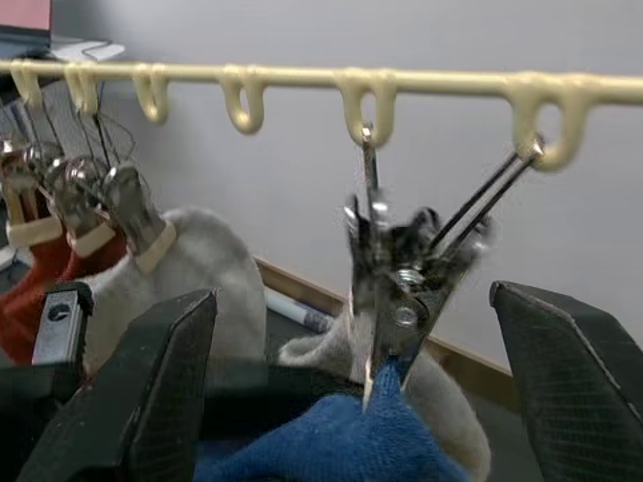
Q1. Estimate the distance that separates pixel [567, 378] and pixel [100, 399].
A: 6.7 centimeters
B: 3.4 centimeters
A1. A

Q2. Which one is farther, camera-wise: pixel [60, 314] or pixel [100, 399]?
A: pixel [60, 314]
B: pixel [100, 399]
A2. A

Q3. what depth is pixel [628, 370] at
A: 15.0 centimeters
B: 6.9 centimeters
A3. B

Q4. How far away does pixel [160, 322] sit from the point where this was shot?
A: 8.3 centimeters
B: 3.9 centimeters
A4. A

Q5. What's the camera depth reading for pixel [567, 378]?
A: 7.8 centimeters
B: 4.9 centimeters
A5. A

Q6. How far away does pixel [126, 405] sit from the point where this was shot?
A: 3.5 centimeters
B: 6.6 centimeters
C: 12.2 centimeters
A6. B

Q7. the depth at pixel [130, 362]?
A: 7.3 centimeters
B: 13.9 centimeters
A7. A

